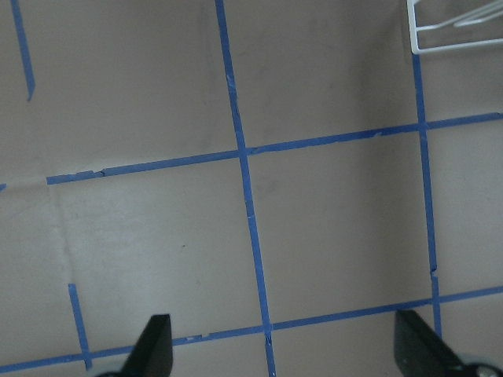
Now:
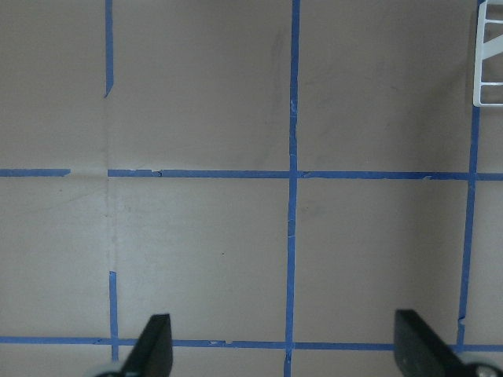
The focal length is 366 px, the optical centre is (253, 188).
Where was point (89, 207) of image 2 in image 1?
[33, 221]
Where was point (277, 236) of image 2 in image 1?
[237, 219]
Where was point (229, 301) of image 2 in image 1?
[198, 294]
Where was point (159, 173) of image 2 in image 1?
[102, 173]
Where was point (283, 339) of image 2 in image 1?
[260, 323]
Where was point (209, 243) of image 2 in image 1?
[167, 237]
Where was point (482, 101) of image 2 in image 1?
[420, 47]
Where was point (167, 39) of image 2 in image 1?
[84, 29]
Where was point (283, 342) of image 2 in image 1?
[260, 326]
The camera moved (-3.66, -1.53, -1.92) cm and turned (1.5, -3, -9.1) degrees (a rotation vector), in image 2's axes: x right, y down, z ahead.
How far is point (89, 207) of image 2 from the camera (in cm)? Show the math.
In image 1: (33, 221)
Lens distortion: small
With the camera's turn undone = (33, 221) rotated by (-1.5, 3, 9.1) degrees = (55, 197)
Disparity in x = 55 - 89 = -34 px
Pixels from centre = 55 - 253 = -198 px
Depth = (focal length * move right - pixels from centre * move ahead) / disparity = (366 * (-3.66) - (-198) * (-1.92)) / (-34) = (-1339.56 - 380.16) / (-34) = -1719.72 / (-34) = 50.6 cm
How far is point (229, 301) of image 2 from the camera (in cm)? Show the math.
In image 1: (198, 294)
Lens distortion: small
With the camera's turn undone = (198, 294) rotated by (-1.5, 3, 9.1) degrees = (200, 295)
Disparity in x = 200 - 229 = -29 px
Pixels from centre = 200 - 253 = -53 px
Depth = (focal length * move right - pixels from centre * move ahead) / disparity = (366 * (-3.66) - (-53) * (-1.92)) / (-29) = (-1339.56 - 101.76) / (-29) = -1441.32 / (-29) = 49.7 cm
